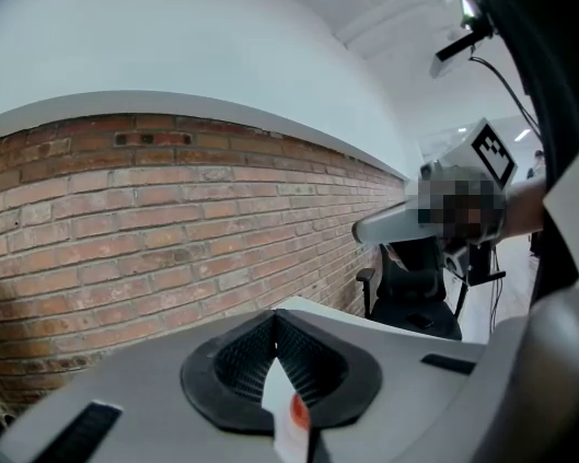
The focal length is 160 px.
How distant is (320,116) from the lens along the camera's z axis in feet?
2.04

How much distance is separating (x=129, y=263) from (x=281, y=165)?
610 mm

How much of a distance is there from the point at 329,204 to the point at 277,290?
51.9 cm

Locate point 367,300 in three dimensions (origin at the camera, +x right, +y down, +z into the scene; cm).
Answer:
(48.6, 42.3, 93.6)

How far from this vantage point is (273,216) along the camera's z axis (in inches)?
23.97

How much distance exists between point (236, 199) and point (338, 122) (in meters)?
0.65

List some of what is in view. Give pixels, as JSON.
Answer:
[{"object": "apple", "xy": [299, 416]}]

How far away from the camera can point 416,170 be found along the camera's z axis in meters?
2.23

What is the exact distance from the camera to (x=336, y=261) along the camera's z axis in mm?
883

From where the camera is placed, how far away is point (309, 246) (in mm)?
736

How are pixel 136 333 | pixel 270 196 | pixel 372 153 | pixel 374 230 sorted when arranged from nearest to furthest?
pixel 374 230
pixel 136 333
pixel 270 196
pixel 372 153

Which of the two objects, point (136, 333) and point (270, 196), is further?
point (270, 196)

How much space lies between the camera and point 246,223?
535mm

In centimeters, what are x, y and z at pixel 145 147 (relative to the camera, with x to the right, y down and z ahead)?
(-38.2, -23.2, 32.2)

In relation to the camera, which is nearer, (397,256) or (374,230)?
(374,230)

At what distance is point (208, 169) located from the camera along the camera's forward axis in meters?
0.45

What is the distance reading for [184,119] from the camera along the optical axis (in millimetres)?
389

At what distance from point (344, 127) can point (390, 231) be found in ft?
2.79
